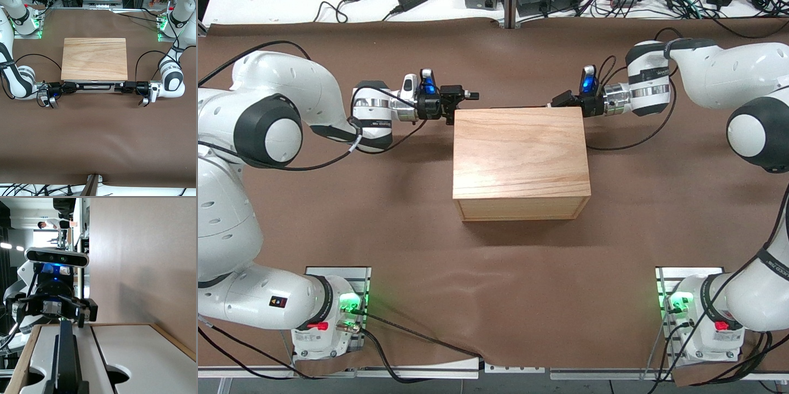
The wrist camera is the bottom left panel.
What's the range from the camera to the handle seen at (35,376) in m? About 0.222 m
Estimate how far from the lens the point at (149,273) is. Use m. About 0.424 m
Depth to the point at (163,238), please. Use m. About 0.368 m
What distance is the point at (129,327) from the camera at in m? About 0.360 m
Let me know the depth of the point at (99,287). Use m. About 1.027 m
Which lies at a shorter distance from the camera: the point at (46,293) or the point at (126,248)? The point at (46,293)
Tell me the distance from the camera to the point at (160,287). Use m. About 0.379 m
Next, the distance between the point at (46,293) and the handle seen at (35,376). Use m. About 0.190 m
